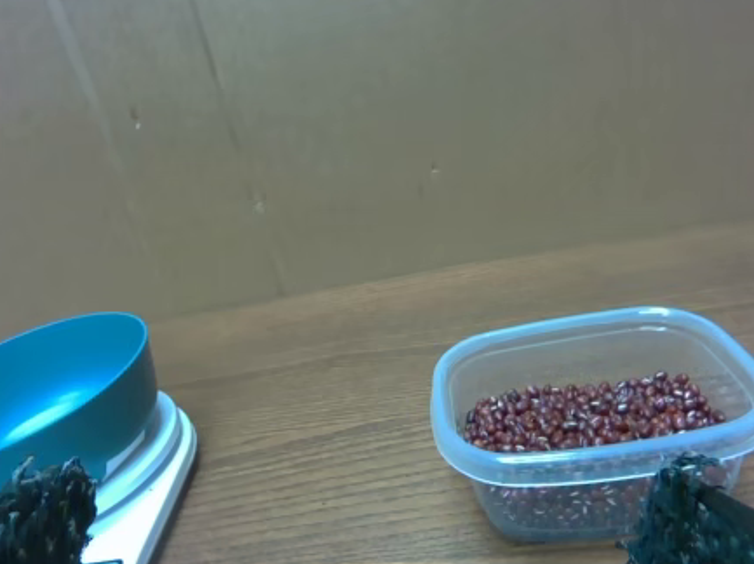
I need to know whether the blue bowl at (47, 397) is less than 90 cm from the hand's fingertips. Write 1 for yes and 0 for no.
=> 1
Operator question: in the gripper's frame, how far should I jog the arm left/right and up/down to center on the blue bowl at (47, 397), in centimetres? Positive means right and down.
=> -25.3, 18.6
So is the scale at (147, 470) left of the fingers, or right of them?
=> left
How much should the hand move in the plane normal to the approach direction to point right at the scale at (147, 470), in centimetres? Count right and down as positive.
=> -14.7, 18.7
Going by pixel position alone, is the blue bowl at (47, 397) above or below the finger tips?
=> above
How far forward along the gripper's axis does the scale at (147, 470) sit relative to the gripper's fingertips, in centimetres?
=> 20.8
